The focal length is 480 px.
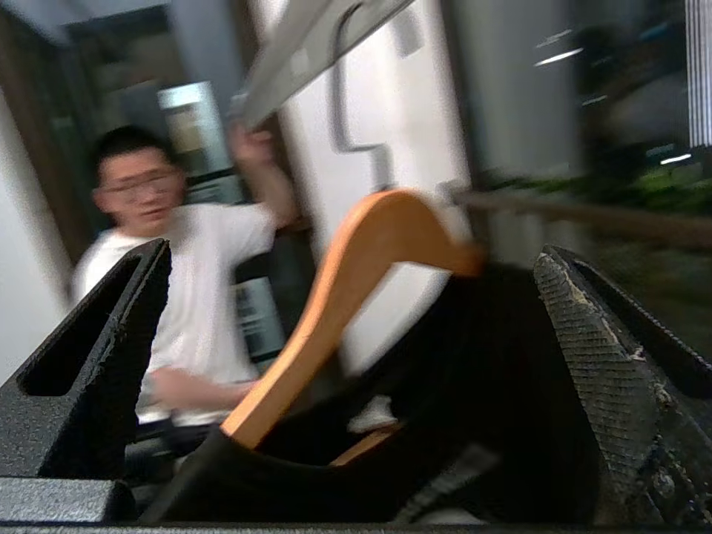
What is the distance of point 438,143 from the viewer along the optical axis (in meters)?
1.534

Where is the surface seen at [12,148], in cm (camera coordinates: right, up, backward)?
(-93.1, 32.1, -121.3)

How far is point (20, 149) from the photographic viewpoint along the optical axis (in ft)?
4.065

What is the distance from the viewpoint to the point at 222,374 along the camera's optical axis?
1159 millimetres

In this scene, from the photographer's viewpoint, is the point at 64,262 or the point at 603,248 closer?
the point at 603,248

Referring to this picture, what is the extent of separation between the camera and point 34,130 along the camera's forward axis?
1.269 meters

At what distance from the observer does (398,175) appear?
1.495 m

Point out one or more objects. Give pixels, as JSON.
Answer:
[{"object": "pale bar", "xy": [314, 44]}]

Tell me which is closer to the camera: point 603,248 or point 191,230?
point 603,248

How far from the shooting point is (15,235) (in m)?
1.219

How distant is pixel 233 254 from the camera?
1288mm

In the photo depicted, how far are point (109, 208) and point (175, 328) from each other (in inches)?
12.77

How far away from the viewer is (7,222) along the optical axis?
120.6 cm

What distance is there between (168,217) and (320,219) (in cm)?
47.2

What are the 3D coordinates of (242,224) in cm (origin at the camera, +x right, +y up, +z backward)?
(-31.8, 11.8, -131.3)

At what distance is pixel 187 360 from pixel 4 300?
59.9 cm

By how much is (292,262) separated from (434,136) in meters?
0.600
